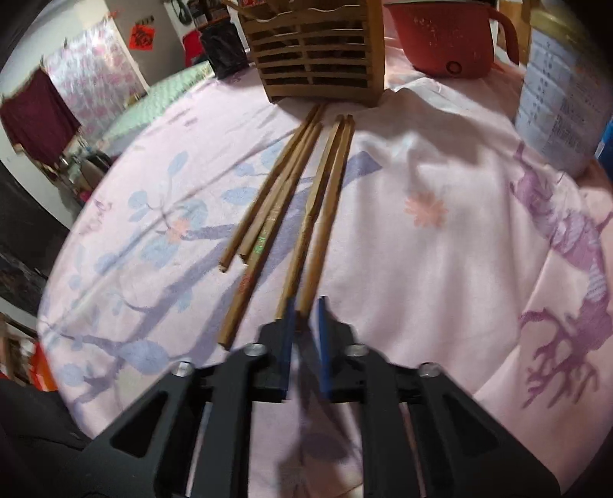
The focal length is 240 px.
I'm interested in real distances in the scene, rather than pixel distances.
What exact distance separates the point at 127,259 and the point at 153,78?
2.85 metres

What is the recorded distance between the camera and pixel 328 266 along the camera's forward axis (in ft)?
0.46

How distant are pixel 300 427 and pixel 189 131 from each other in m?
0.35

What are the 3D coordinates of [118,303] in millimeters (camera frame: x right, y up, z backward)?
(-170, -53, -157)

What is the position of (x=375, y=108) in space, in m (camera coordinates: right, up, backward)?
(0.073, 0.145, -0.214)

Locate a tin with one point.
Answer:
(556, 95)

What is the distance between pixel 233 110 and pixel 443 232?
0.30 m

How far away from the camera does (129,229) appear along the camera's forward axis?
0.660 feet

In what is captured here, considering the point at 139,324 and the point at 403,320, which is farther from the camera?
the point at 139,324

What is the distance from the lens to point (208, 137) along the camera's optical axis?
0.25 metres

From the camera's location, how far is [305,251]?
14.9 centimetres

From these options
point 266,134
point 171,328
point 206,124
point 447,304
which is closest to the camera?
point 447,304

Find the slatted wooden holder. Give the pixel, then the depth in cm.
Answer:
[318,49], 17.8 cm

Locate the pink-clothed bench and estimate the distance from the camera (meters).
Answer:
(440,269), 0.125 meters

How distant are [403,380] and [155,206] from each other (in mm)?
253

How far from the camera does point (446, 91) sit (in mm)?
222

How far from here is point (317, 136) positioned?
20.6cm

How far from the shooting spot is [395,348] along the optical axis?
0.11 m

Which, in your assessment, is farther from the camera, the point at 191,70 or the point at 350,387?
the point at 191,70

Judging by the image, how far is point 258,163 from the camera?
203 mm
